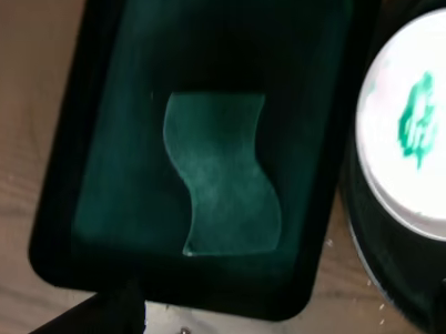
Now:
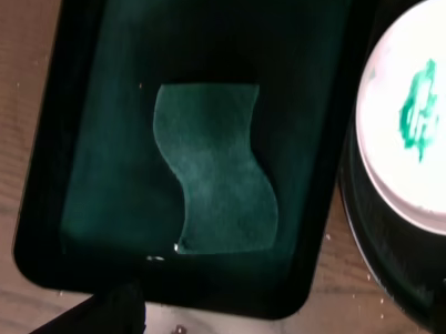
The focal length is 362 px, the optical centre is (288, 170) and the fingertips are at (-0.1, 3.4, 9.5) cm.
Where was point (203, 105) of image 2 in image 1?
[211, 114]
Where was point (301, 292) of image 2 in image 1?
[302, 294]
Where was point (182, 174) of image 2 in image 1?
[189, 179]
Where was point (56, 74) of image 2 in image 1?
[73, 84]
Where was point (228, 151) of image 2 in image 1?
[234, 158]
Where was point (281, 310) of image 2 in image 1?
[283, 312]
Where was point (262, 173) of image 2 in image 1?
[266, 179]
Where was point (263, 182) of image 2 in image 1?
[267, 187]
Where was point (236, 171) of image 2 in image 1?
[242, 176]
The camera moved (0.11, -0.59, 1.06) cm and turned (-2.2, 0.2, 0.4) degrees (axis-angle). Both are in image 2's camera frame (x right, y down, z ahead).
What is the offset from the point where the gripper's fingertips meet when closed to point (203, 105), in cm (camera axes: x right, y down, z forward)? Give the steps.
Match in image 1: (211, 114)
Lens distortion: small
With the camera's turn undone = (211, 114) rotated by (2.2, -0.2, -0.4) degrees = (209, 100)
Shift in x = 209 - 203 = 6 px, too small to triangulate
Depth ≈ 23.5 cm
Right of the camera = (x - centre x) × depth / focal length = (203 - 288) × 23.5 / 362 = -5.5 cm
Down from the camera = (y - centre y) × depth / focal length = (105 - 170) × 23.5 / 362 = -4.2 cm
From the fingertips = (right, down, depth) - fingertips = (-5.5, -4.2, 23.5) - (-0.1, 3.4, 9.5) = (-5.4, -7.6, 14.0) cm
Between the fingers? no
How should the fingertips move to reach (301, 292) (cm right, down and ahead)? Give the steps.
Match in image 1: (302, 294)
Lens distortion: small
With the camera's turn undone = (302, 294) rotated by (2.2, -0.2, -0.4) degrees = (301, 279)
Shift in y = 279 - 292 = -13 px
Pixels from centre = 279 - 170 = 109 px
Depth = (focal length × move down - pixels from centre × move ahead) / shift = (362 × (-0.59) - 109 × 1.06) / (-13) = (-213.58 - 115.54) / (-13) = -329.12 / (-13) = 25.3 cm
Right of the camera = (x - centre x) × depth / focal length = (301 - 288) × 25.3 / 362 = 0.9 cm
Down from the camera = (y - centre y) × depth / focal length = (292 - 170) × 25.3 / 362 = 8.5 cm
From the fingertips = (right, down, depth) - fingertips = (0.9, 8.5, 25.3) - (-0.1, 3.4, 9.5) = (1.0, 5.1, 15.8) cm
Between the fingers? no
